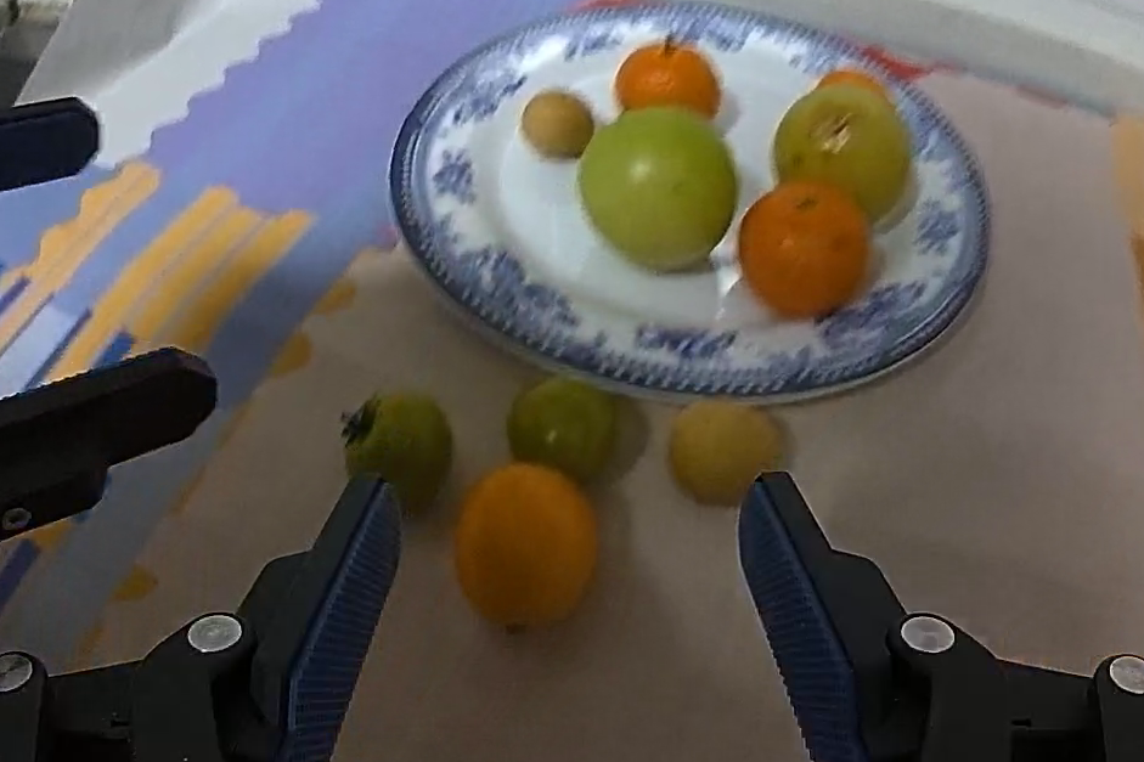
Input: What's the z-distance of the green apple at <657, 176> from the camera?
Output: 21.6 centimetres
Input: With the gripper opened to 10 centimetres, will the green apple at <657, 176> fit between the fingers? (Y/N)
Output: Y
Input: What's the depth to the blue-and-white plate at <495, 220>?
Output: 25.5 centimetres
